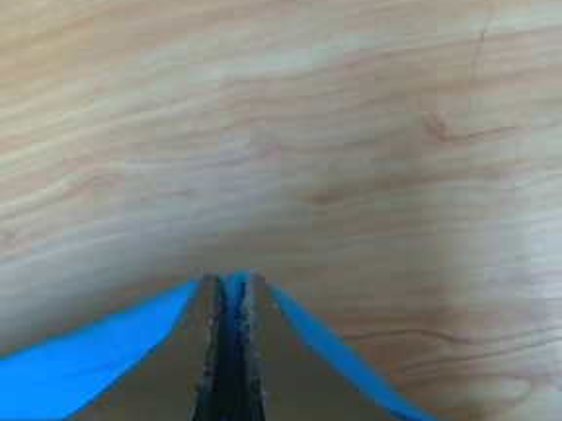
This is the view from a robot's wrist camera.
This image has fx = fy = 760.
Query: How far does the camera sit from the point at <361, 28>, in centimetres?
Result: 22.4 cm
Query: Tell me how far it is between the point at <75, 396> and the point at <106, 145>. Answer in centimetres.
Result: 8.3 cm
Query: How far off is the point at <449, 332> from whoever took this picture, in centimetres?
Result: 23.0 cm
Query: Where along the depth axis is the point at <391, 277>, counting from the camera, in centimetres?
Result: 23.2 cm
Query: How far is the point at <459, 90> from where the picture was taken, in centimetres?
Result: 22.0 cm
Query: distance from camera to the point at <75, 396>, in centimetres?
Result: 24.1 cm
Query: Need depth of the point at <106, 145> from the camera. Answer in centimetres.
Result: 25.0 cm
